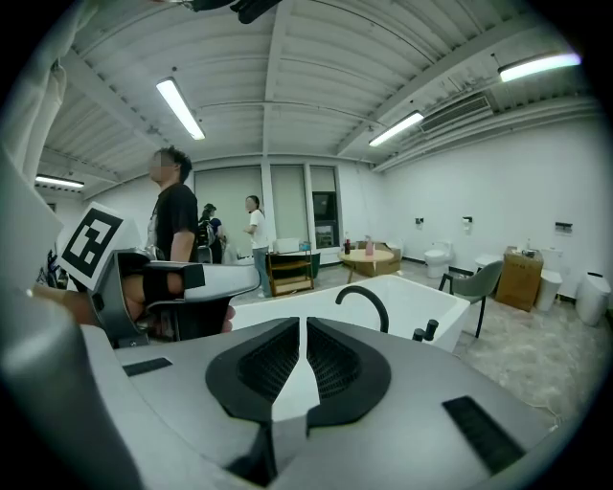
Measured from the camera, pixel <303, 207> sits behind pixel <281, 119> by four feet.
The z-distance from the camera to pixel <237, 218> is nine feet.
Looking through the camera, pixel <390, 141> is about eight feet away.
The range from the camera to pixel <290, 249> is seven feet.
In this image, the depth of pixel <341, 185> is roughly eleven feet.
